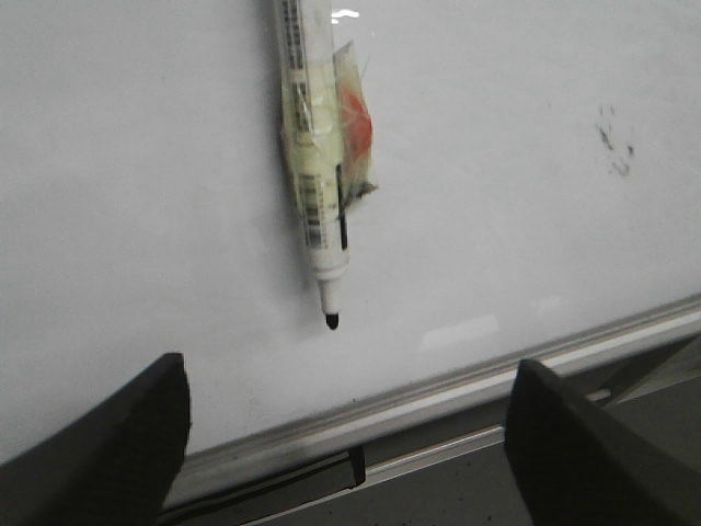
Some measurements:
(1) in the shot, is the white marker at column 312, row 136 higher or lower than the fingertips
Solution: Higher.
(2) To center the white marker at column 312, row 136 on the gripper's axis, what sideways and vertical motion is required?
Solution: 1.0 centimeters left; 4.5 centimeters up.
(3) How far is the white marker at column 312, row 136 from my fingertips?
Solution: Around 7.9 centimeters.
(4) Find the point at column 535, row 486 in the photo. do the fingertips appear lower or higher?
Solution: Higher.
